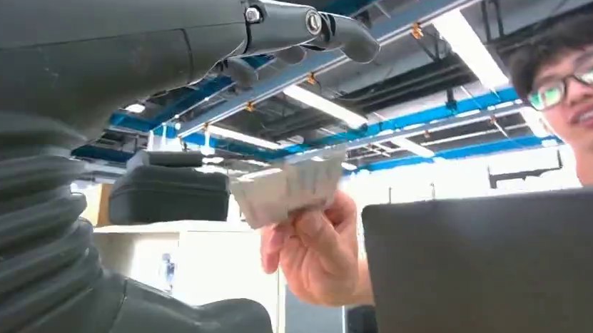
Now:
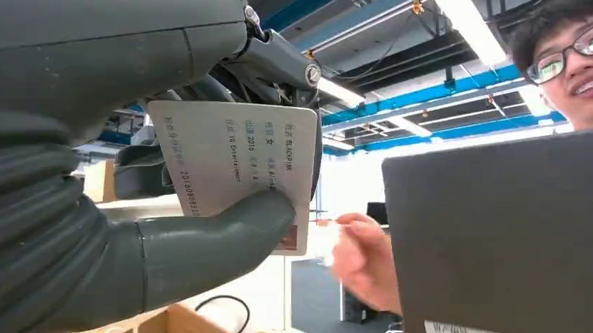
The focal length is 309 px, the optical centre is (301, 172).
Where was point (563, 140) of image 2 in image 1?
[551, 195]
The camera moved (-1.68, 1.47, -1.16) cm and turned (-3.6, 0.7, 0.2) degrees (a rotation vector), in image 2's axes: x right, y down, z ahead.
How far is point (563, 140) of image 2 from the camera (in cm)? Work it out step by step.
Match in image 1: (551, 195)
Lens distortion: small
Without the rotation = (551, 195) rotated by (3.6, -0.7, -0.2) degrees = (544, 175)
Shift in y = 175 - 140 = 35 px
Pixels from centre = 175 - 172 = 3 px
Depth = (focal length * move down - pixels from centre * move ahead) / shift = (309 * 1.47 - 3 * (-1.16)) / 35 = (454.23 - (-3.48)) / 35 = 457.71 / 35 = 13.1 cm
